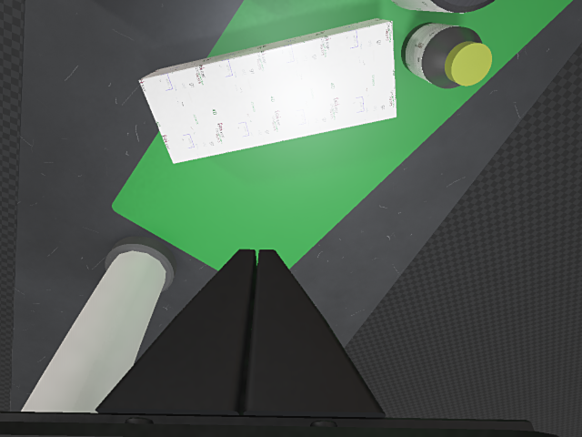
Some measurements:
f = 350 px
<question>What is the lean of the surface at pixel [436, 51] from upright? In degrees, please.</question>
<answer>28</answer>
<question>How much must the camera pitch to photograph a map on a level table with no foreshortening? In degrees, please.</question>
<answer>32</answer>
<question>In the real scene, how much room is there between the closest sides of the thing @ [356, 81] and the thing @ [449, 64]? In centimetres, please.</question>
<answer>2.2</answer>
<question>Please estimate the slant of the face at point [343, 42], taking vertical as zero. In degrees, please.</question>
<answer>90</answer>
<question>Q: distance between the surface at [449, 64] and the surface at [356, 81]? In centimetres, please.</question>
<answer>7.7</answer>
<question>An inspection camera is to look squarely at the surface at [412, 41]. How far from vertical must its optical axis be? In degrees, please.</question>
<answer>90</answer>
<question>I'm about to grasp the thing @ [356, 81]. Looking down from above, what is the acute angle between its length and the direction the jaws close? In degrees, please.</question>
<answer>13</answer>
